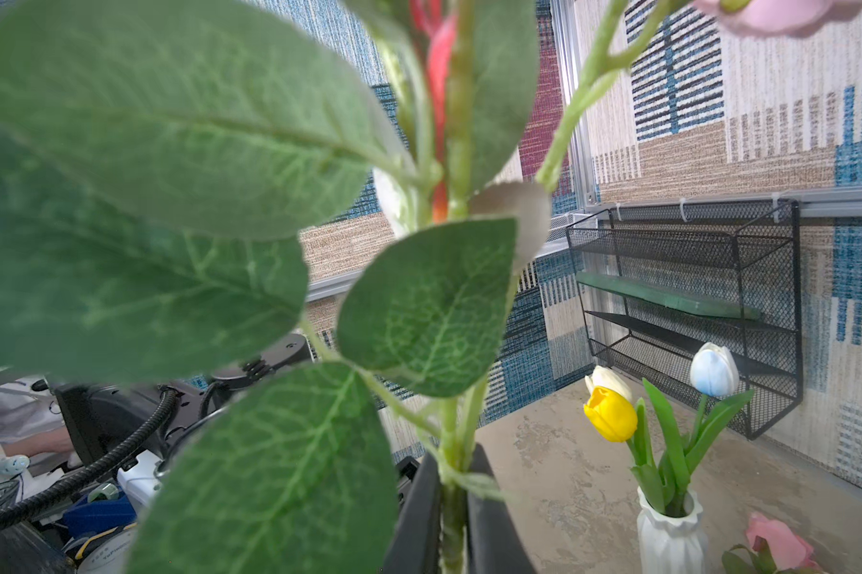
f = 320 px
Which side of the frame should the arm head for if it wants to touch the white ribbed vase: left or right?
right
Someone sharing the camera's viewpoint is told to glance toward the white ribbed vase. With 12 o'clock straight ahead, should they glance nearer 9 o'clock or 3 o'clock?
3 o'clock
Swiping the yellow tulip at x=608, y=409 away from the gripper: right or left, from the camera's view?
right
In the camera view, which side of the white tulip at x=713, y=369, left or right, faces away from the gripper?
right
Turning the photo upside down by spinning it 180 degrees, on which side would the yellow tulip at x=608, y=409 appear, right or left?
left
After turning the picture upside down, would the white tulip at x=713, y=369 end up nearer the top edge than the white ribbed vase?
no
